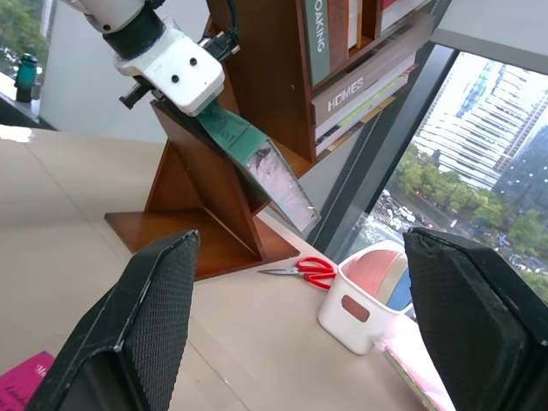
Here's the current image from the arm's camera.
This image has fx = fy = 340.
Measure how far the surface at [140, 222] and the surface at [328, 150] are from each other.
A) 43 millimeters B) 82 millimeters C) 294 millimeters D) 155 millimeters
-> C) 294 millimeters
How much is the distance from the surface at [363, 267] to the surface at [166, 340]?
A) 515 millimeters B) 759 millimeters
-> A) 515 millimeters
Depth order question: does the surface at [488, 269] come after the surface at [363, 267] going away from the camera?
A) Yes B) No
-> B) No
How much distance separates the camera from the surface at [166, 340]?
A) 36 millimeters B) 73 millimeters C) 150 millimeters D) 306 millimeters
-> B) 73 millimeters
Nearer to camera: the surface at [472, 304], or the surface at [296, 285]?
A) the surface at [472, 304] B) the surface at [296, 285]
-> A) the surface at [472, 304]
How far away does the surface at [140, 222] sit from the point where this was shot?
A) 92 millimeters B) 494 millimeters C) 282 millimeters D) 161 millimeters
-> B) 494 millimeters
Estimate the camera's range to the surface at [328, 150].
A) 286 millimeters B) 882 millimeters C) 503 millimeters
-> C) 503 millimeters
